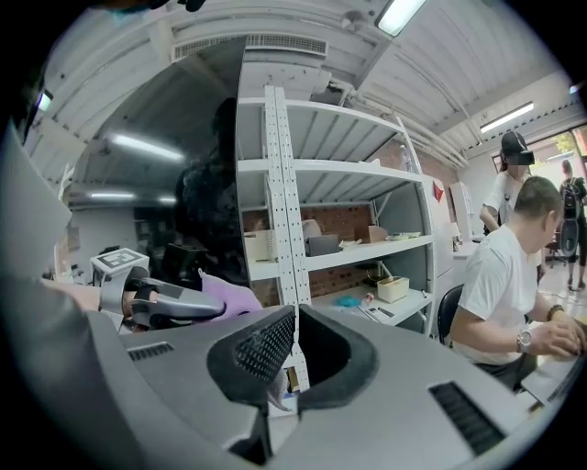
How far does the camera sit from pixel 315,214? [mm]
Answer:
It's 1363 millimeters away.
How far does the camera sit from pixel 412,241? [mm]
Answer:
It's 741 millimeters away.
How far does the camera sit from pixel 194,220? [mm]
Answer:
It's 183 millimeters away.
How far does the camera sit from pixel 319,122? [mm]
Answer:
It's 824 millimeters away.
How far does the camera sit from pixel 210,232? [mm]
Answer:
It's 184 millimeters away.
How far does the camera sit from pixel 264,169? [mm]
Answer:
It's 587 millimeters away.
